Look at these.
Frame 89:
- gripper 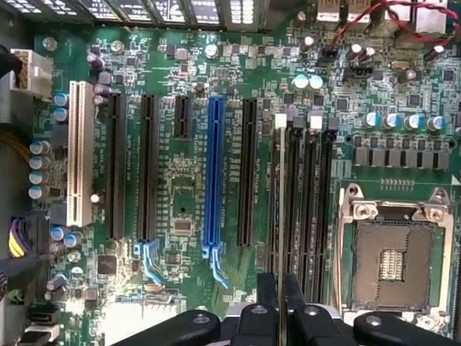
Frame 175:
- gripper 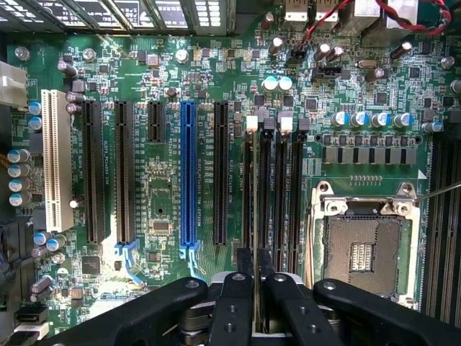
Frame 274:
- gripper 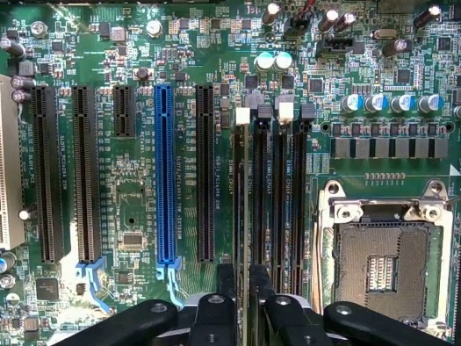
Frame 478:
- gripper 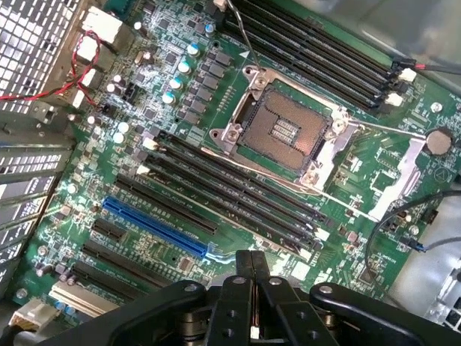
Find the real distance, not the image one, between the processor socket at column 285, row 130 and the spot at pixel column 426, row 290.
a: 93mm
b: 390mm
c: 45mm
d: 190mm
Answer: d
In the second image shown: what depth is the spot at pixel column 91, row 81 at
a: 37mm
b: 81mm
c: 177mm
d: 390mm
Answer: c
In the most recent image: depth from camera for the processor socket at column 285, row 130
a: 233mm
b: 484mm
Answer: a
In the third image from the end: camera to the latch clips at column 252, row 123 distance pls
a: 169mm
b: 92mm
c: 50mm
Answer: a
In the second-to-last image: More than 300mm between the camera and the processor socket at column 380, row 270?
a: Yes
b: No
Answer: b
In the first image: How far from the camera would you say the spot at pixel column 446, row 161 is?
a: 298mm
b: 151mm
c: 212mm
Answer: c
